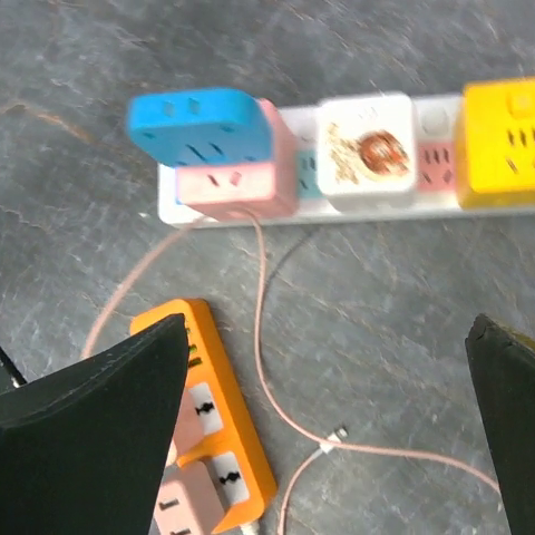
> Does the orange power strip at column 229, row 450 lie on the left-hand or right-hand side of the gripper? Answer in JSON.
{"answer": "left"}
> In the approach direction, what's the distance between the fingertips and the orange power strip at column 229, row 450? (in mm) Answer in JSON.
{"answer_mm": 28}
> Is the gap between the fingertips and the yellow cube at column 517, row 133 smaller than 300 millimeters? Answer in JSON.
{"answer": true}
